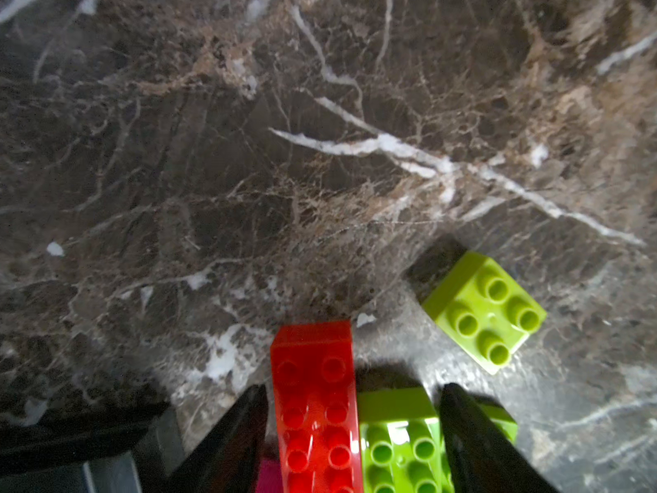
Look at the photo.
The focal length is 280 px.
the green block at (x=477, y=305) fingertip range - 6cm
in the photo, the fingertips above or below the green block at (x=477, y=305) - below
